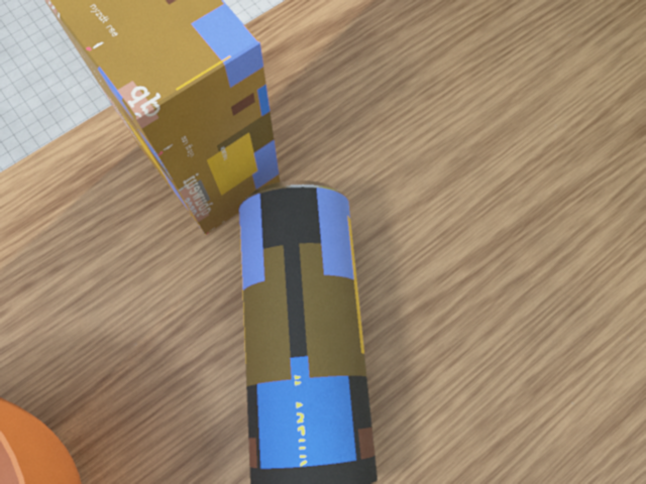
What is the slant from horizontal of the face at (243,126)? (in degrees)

Approximately 90°

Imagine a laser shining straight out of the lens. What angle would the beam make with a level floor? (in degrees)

Approximately 72°

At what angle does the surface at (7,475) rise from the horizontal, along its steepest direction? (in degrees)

Approximately 0°

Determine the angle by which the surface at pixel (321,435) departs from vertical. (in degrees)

Approximately 81°

